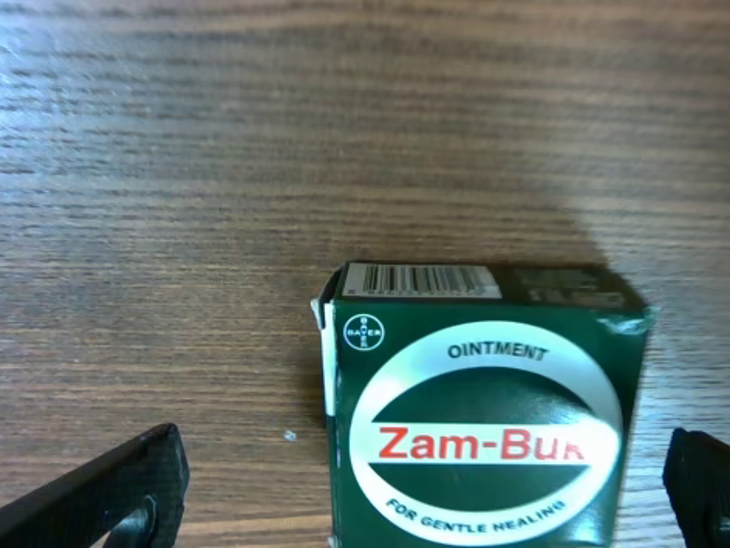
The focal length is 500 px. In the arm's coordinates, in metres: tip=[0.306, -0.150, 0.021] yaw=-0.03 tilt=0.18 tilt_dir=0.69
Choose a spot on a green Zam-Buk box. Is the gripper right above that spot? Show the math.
Green Zam-Buk box: at (483, 355)
Spot straight below the gripper: (434, 436)
Gap right in the image ~ 0.009 m
Gap up in the image ~ 0.017 m
Image right, in the arm's axes = (cos(yaw), sin(yaw)) = (cos(-0.03), sin(-0.03)) = (1.000, -0.030)
Image up, in the arm's axes = (-sin(yaw), cos(yaw)) = (0.030, 1.000)
Move = gap right * image right + gap up * image up = 0.009 * (1.000, -0.030) + 0.017 * (0.030, 1.000) = (0.010, 0.017) m
New position = tip + move = (0.306, -0.150) + (0.010, 0.017) = (0.316, -0.133) m
Distance to move = sqrt(0.010**2 + 0.017**2) = 0.01972 m
Lined up (within 0.02 m)? 0.01972 < 0.02, so yes
